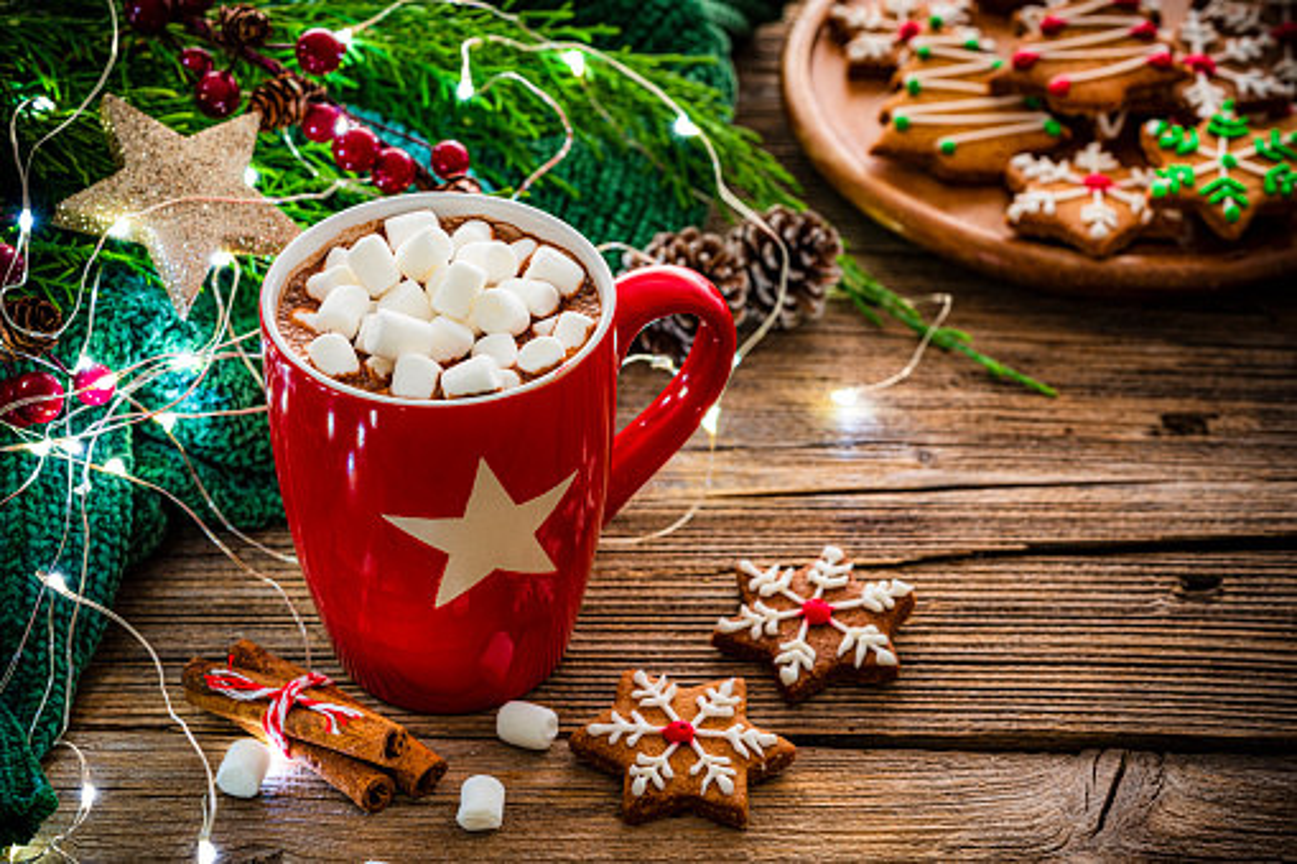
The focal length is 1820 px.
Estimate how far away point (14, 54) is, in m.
0.510
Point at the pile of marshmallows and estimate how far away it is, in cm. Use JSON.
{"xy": [444, 309], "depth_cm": 44.1}
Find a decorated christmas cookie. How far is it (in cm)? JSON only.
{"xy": [681, 748], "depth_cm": 46.9}
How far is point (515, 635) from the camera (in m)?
0.472
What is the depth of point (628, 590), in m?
0.528
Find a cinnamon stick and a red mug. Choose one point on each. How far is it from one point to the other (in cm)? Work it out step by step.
Cinnamon stick: at (401, 770), depth ≈ 45.9 cm
Red mug: at (475, 480), depth ≈ 43.1 cm
Gap in the image plane ≈ 7.7 cm
Depth gap = 45.9 - 43.1 = 2.8 cm
Straight-line distance = √(gap in the image plane² + depth gap²) = √(7.7² + 2.8²) = 8.2 cm
